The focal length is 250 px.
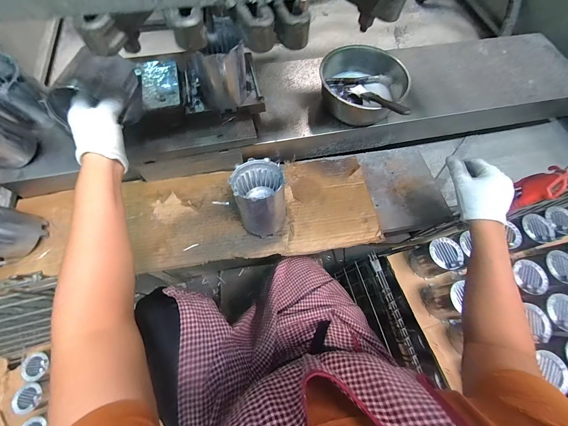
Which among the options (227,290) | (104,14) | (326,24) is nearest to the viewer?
(104,14)

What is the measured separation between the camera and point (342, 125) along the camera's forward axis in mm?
572

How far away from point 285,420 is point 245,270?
894 mm

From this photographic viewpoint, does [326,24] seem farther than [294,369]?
Yes

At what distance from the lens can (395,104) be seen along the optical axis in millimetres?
461

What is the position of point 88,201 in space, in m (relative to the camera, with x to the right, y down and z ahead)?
(-0.242, -0.015, 0.313)

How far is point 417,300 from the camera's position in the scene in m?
0.699

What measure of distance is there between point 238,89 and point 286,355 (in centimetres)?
52.1

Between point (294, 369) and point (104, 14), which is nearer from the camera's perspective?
point (104, 14)

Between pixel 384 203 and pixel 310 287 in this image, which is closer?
pixel 384 203

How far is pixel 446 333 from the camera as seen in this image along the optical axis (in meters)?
0.664

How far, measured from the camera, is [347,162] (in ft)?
1.920

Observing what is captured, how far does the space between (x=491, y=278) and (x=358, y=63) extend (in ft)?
1.659

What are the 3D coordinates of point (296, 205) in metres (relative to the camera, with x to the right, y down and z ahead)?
(0.027, -0.015, 0.534)

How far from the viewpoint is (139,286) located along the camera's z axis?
108.6cm

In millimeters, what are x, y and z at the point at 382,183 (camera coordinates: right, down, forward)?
(223, -68, 570)

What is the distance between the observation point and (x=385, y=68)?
1.882ft

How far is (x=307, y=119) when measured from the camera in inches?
22.28

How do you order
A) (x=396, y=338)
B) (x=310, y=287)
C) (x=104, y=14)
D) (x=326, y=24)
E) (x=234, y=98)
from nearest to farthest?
(x=104, y=14)
(x=234, y=98)
(x=310, y=287)
(x=396, y=338)
(x=326, y=24)

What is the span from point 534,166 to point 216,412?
3.076 feet

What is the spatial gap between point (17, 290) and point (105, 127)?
11.80 inches

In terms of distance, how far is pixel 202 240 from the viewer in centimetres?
49.9

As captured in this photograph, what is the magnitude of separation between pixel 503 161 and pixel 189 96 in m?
0.838
